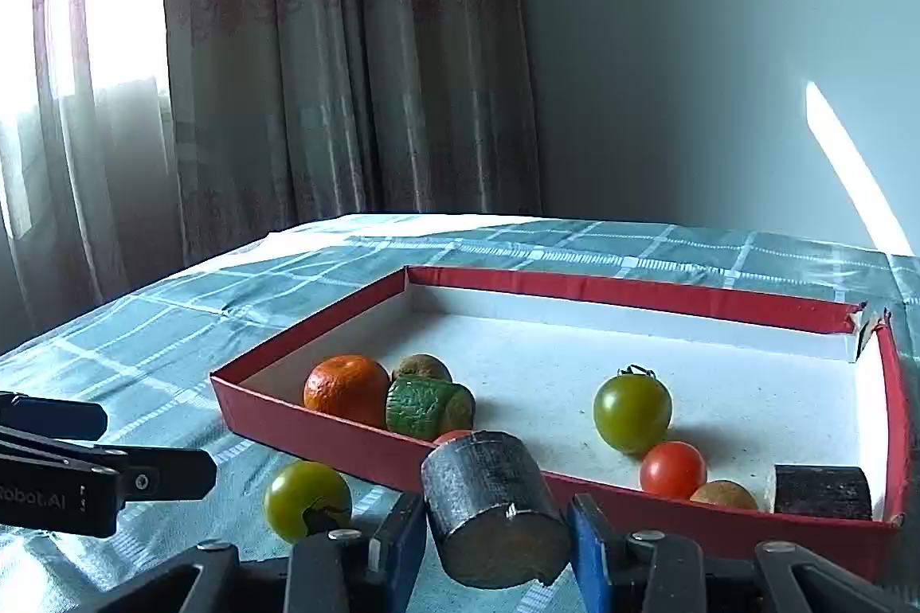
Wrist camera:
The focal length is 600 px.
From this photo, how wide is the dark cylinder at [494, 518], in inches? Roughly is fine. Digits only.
1
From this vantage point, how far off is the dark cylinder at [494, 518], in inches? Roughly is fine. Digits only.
4
